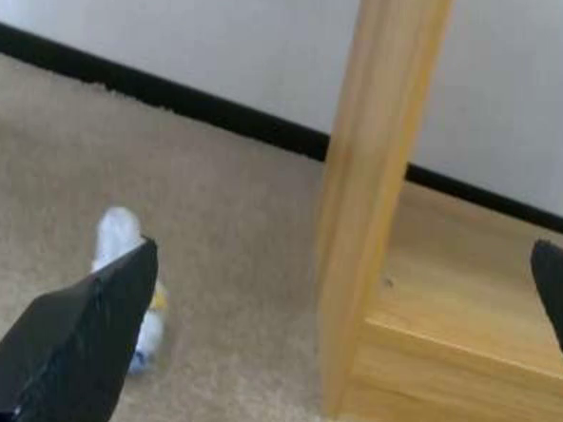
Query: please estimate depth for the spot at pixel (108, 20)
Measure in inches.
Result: ~41.6 in
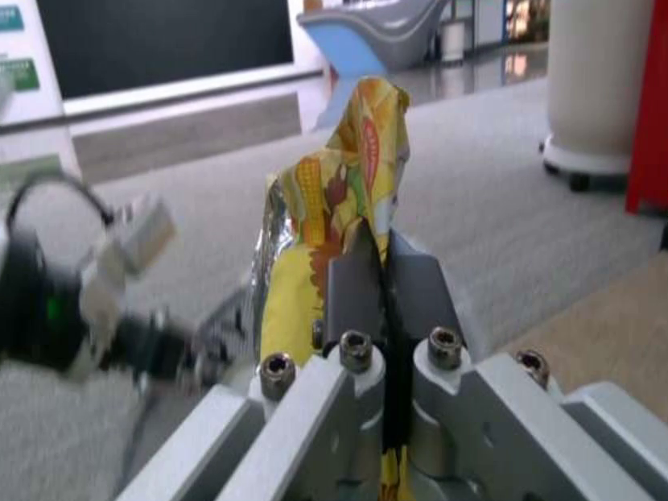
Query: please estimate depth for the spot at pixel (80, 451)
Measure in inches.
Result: ~30.0 in
